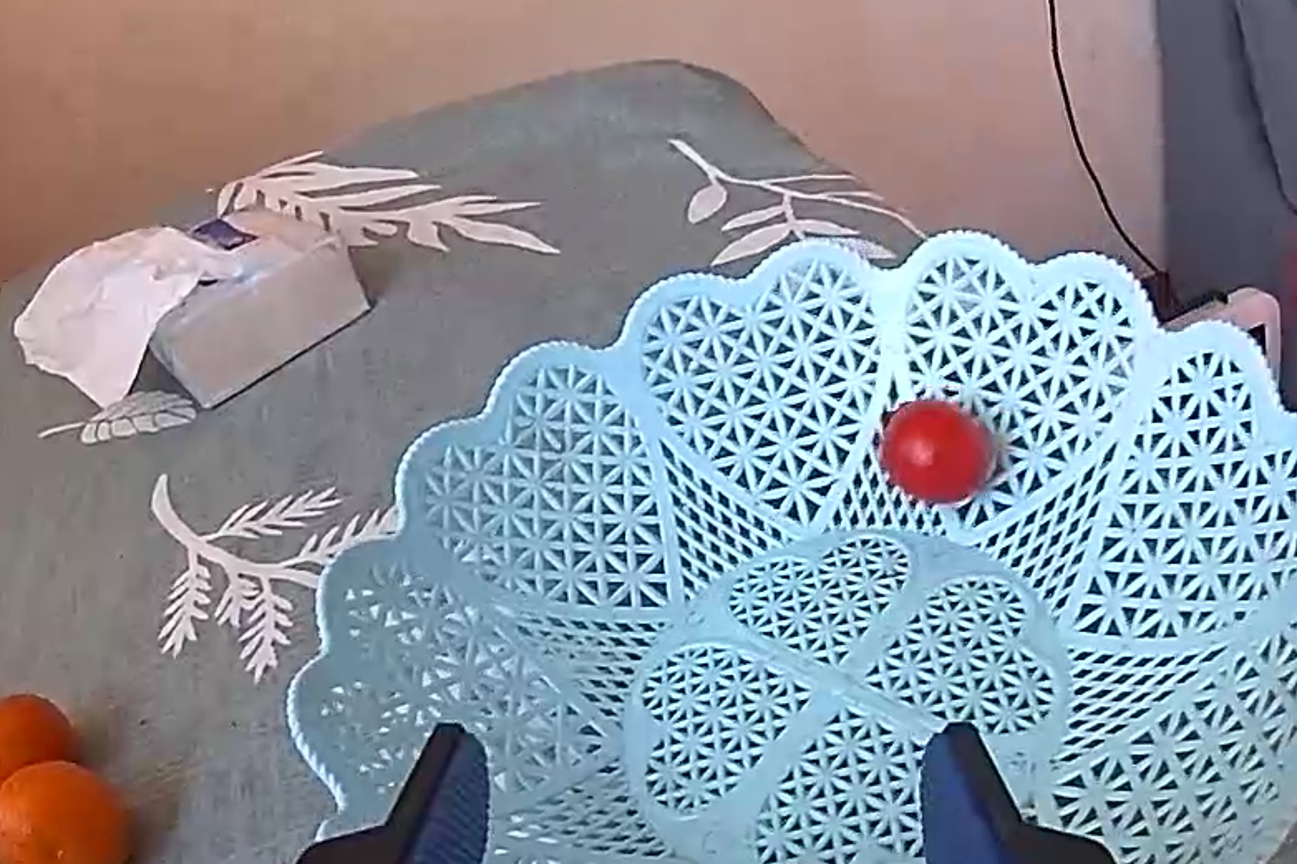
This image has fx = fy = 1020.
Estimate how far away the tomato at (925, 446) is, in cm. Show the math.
Physical size ≈ 2.9 cm
Edge pixels: (885, 426), (989, 478)
Size in the image = sqrt((989 - 885)^2 + (478 - 426)^2) = 116 px
Distance from the camera = focal length * physical size / size in the image = 1020 * 2.9 / 116 = 25.5 cm
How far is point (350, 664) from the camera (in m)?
0.215
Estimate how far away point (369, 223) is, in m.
0.520
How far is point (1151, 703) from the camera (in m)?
0.191
